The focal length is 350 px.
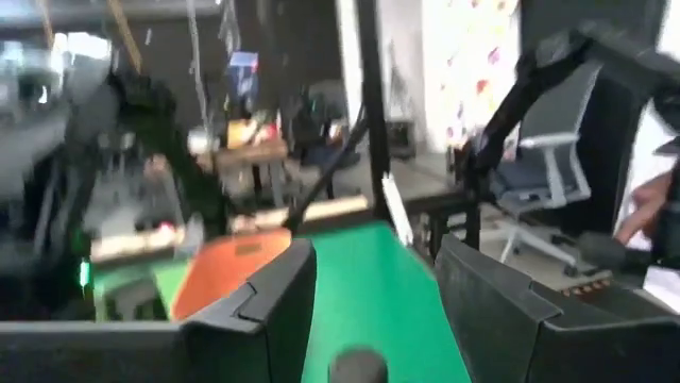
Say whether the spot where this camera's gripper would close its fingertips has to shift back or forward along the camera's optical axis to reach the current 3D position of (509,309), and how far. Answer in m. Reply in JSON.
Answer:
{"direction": "back", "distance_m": 0.044}

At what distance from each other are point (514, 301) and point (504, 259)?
7.840 ft

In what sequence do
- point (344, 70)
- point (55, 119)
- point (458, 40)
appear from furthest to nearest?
point (344, 70), point (458, 40), point (55, 119)

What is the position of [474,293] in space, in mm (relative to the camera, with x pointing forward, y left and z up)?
(80, -30, -23)

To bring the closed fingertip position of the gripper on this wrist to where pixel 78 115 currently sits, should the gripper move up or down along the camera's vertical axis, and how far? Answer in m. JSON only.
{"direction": "up", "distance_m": 0.086}

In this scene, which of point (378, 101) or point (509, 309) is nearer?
point (509, 309)

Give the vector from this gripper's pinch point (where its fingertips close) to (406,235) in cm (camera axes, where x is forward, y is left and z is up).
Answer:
(58.9, -11.8, -6.3)

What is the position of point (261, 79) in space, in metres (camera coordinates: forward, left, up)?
(3.339, 0.791, 1.125)

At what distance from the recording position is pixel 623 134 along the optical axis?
6.138ft

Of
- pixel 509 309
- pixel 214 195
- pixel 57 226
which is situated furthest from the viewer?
pixel 214 195

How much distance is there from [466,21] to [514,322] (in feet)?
10.444

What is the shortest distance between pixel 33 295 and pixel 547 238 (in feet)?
8.691

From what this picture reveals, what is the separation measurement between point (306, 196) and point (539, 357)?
0.690 m

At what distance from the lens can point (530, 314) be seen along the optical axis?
0.060m

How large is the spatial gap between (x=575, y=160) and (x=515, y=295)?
93.22 inches

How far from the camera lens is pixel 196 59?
3.155 m

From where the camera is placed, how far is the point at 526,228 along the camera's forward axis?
7.980ft

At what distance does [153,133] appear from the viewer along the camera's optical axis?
0.466 m

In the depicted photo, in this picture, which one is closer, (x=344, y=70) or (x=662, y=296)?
(x=662, y=296)

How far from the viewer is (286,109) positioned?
2.477 metres

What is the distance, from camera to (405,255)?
635mm

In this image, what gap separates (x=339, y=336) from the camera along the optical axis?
17.73 inches

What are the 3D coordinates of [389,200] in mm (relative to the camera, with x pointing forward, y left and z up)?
(747, -100, -12)

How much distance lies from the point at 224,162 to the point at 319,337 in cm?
177.6

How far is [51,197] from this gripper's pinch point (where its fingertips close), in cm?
23.5

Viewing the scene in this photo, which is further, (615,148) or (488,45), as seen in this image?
(488,45)

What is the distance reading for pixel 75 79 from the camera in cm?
32.4
